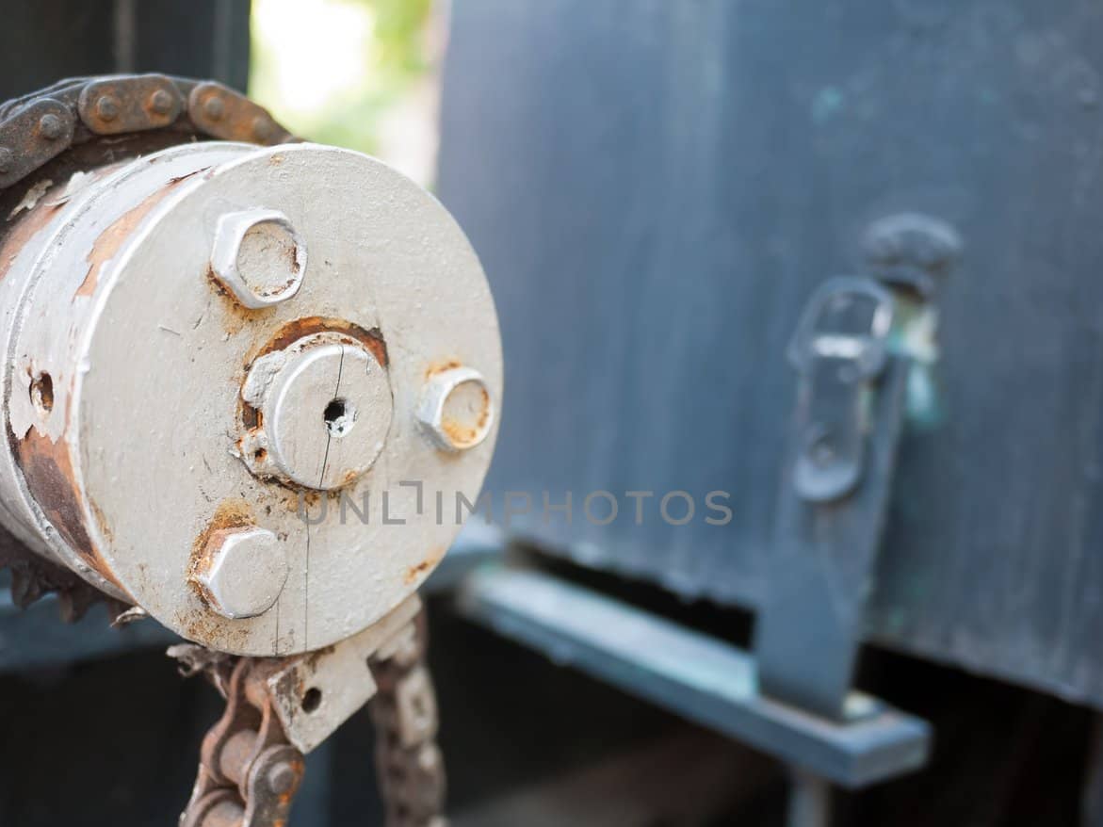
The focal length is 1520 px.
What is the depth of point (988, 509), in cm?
61.6
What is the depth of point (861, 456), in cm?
59.0
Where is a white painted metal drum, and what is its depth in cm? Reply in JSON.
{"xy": [233, 388], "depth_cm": 34.9}
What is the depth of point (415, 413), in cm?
37.8
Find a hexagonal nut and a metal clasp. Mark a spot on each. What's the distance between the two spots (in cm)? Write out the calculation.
Hexagonal nut: at (259, 256), depth ≈ 34.0 cm
Metal clasp: at (837, 383), depth ≈ 59.0 cm
Gap across the image ≈ 18.3 cm
Depth gap = 59.0 - 34.0 = 25.0 cm
Straight-line distance = √(gap across the image² + depth gap²) = √(18.3² + 25.0²) = 31.0 cm
